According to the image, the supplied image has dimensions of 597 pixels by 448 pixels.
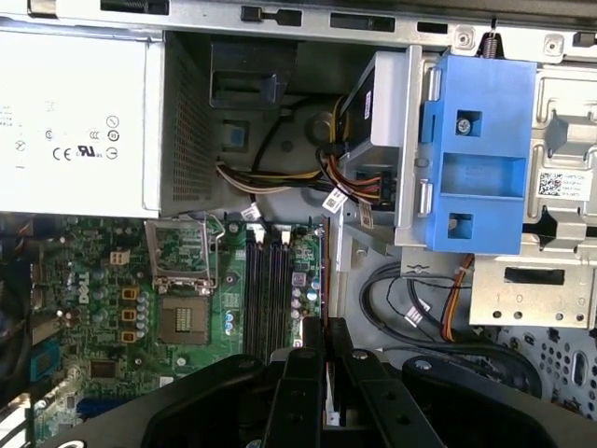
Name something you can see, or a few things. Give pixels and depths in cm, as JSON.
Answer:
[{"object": "ram", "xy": [325, 274], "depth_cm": 31.3}, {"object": "blue drive bracket", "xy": [476, 177], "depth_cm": 16.0}]

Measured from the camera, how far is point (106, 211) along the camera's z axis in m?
0.162

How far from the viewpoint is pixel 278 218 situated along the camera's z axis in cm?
31.7

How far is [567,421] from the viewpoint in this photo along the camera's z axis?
78 millimetres

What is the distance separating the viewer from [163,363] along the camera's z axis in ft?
1.030

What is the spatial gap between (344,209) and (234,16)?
19.0 cm

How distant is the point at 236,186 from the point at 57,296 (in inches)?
6.99

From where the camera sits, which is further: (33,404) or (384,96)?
(33,404)

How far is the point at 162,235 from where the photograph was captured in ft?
1.000

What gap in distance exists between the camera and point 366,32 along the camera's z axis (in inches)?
5.98

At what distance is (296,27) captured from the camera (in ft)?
0.493

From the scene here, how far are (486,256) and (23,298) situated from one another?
0.290 metres

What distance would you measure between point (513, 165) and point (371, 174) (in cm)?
14.2

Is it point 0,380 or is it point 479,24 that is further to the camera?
point 0,380

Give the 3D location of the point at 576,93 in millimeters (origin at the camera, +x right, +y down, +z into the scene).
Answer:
(124, -60, 163)

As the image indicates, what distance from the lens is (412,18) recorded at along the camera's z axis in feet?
0.496

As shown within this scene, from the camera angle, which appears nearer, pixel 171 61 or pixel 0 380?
pixel 171 61

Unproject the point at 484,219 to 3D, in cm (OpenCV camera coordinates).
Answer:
(7.9, -0.4, 15.7)
